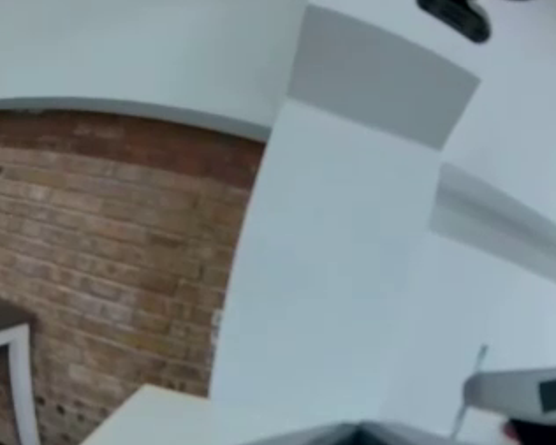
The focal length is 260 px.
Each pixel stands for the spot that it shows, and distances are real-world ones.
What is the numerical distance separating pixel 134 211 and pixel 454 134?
2.998 feet

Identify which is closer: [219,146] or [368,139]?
[368,139]

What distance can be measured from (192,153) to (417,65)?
2.017ft

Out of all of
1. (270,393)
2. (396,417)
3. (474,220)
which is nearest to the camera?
(270,393)

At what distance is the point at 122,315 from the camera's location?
729mm

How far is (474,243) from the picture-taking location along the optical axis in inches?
28.40

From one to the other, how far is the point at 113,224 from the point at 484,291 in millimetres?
1194

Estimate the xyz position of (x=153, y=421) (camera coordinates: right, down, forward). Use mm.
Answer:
(-248, 334, 393)

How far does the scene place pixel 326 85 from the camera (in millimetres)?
581

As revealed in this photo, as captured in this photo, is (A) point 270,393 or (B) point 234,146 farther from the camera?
(B) point 234,146

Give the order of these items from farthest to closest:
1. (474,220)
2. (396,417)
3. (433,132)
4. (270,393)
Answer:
(474,220), (396,417), (433,132), (270,393)

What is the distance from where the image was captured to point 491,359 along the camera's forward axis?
646mm

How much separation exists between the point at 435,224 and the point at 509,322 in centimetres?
48.8

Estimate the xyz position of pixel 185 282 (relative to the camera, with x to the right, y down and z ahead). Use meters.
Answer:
(-0.261, 0.157, 0.741)

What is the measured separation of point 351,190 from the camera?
1.888 feet

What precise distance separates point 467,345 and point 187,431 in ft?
2.792

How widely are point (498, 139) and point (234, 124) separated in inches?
29.42

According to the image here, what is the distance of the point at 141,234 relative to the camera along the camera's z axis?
0.768 meters

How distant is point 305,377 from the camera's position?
509 mm

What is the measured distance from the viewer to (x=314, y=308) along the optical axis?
0.534m

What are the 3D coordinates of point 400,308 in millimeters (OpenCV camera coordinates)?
(271, 188, 527)

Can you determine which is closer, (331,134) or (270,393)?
(270,393)

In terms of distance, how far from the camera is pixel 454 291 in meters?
0.695
